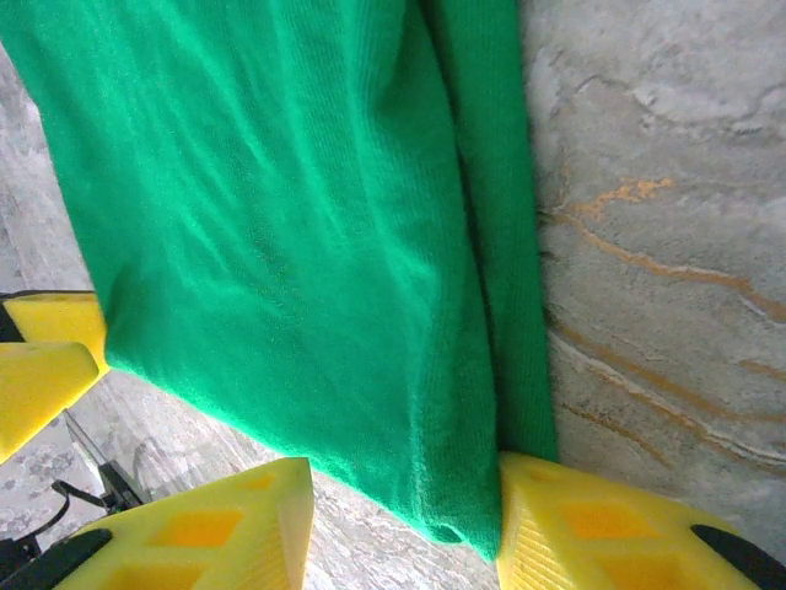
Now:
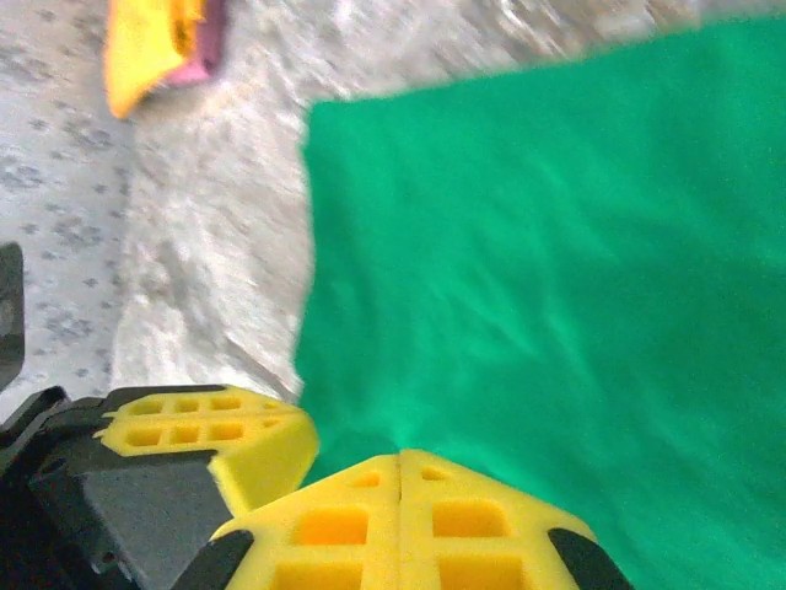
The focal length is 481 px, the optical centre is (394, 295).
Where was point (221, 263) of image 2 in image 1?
out of view
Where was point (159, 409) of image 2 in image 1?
out of view
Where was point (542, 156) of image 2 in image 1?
out of view
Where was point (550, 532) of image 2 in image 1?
on the gripper
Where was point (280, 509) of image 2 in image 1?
on the gripper
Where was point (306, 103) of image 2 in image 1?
out of view
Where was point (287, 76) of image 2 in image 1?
out of view
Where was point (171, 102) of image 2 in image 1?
out of view
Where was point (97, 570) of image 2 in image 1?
out of view
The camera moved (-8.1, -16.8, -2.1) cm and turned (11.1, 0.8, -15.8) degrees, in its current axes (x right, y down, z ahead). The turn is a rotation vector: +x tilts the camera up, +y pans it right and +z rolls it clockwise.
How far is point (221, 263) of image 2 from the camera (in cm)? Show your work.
In image 1: out of view, so can't triangulate
Depth by eye ~ 34.5 cm
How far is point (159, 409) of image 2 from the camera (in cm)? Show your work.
In image 1: out of view, so can't triangulate
Depth by eye ~ 16.3 cm
